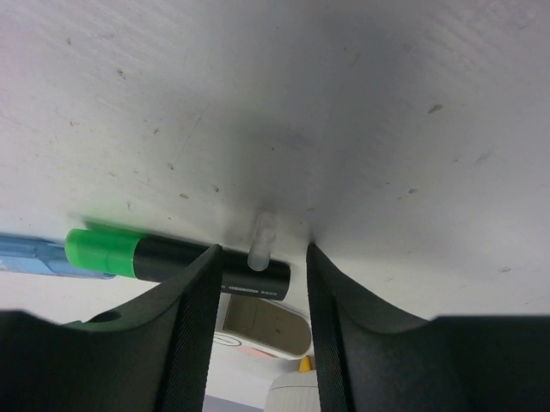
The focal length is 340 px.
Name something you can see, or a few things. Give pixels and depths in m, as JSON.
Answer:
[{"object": "black green-ended highlighter", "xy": [168, 260], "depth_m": 0.152}]

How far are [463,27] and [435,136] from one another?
0.095ft

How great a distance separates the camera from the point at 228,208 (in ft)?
0.437

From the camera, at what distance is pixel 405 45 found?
74 mm

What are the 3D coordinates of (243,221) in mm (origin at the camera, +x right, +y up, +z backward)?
(-15, -5, -139)

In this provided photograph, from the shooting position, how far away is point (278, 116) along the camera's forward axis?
9.5cm

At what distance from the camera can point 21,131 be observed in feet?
0.382

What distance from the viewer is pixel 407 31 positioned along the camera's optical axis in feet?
0.237

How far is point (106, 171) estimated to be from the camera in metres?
0.126

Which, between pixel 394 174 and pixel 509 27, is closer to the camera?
pixel 509 27

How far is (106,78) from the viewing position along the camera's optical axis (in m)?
0.094

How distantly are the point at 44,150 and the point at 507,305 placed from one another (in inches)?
8.39

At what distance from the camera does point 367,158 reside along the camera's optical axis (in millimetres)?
102

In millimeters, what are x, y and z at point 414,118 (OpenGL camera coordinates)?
(36, 24, -89)

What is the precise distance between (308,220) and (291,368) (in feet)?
0.785

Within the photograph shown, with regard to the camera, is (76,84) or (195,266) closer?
(76,84)

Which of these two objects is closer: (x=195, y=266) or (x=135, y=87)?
(x=135, y=87)

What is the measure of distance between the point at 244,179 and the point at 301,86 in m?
0.043
